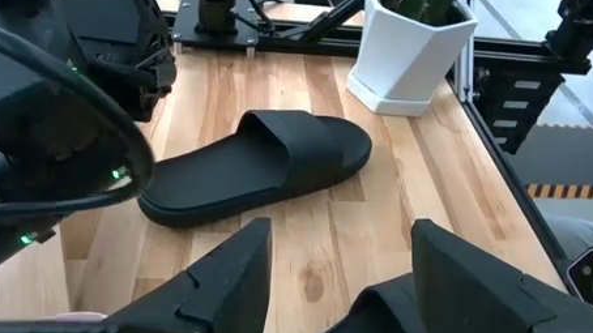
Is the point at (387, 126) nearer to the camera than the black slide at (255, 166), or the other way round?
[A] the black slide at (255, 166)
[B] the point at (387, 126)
[A]
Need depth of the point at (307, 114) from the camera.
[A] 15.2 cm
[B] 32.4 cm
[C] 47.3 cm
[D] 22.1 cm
[C]
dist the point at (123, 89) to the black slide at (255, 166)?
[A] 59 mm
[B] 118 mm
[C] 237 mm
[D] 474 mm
[C]
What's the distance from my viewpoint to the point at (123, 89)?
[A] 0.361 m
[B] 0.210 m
[B]
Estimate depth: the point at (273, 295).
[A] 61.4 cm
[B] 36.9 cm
[B]
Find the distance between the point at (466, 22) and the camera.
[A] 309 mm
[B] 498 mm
[B]
